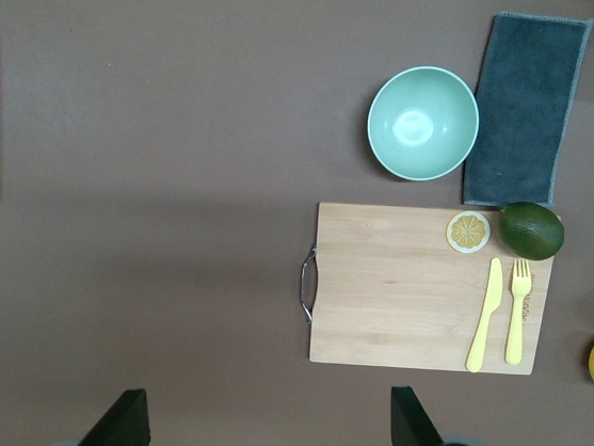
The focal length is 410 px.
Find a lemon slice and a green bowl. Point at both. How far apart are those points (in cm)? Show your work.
Lemon slice: pixel (469, 226), depth ≈ 55.9 cm
Green bowl: pixel (421, 127), depth ≈ 54.0 cm
Difference in the image plane ≈ 14.8 cm
Depth difference = 55.9 − 54.0 = 1.9 cm
Total distance = √(difference in the image plane² + depth difference²) = √(14.8² + 1.9²) = 14.9 cm
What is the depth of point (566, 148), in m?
0.547
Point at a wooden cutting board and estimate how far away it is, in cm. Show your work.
Position in the image: (398, 303)
Edges: (317, 281), (546, 294)
Size in pixels = √((546 − 317)² + (294 − 281)²) = 229 px
Physical size ≈ 32.5 cm
Distance = focal length × physical size ÷ size in pixels = 410 × 32.5 ÷ 229 = 58.2 cm
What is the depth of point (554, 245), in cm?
50.4
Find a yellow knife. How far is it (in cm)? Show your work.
Position in the image: (493, 296)
Edges: (473, 372), (500, 261)
Size in pixels = √((500 − 473)² + (372 − 261)²) = 114 px
Physical size ≈ 16.8 cm
Distance = focal length × physical size ÷ size in pixels = 410 × 16.8 ÷ 114 = 60.4 cm
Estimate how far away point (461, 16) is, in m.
0.518
